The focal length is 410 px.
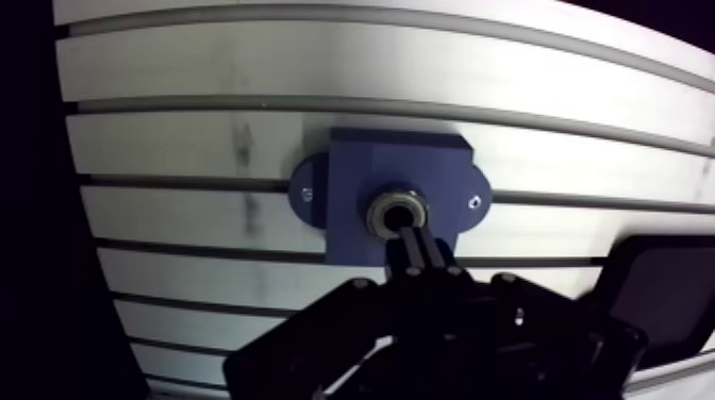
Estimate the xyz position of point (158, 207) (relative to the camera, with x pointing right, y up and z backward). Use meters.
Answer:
(-0.119, -0.002, -0.246)

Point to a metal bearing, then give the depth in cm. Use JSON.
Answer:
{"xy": [381, 216], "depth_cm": 21.1}

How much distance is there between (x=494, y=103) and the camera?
0.214 m

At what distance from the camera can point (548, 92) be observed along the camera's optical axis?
210 mm

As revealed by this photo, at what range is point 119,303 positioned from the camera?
0.286m

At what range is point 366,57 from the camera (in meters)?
0.205

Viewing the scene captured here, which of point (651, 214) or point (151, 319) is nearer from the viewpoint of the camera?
point (651, 214)

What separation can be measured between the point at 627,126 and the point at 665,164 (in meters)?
0.055

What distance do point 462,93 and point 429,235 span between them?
92 mm

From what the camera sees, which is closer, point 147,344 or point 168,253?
point 168,253

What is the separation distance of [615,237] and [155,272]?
0.341 metres

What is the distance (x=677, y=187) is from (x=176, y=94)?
35.6 cm

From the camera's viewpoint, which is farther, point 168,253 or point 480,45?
point 168,253

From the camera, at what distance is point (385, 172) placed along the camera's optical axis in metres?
0.208

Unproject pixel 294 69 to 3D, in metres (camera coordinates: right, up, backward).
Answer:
(-0.025, 0.071, -0.208)

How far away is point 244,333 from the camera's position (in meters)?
0.295

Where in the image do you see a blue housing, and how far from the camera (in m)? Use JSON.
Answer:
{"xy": [356, 170], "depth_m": 0.208}

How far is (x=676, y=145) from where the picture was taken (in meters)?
0.226

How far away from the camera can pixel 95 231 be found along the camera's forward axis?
0.255 metres
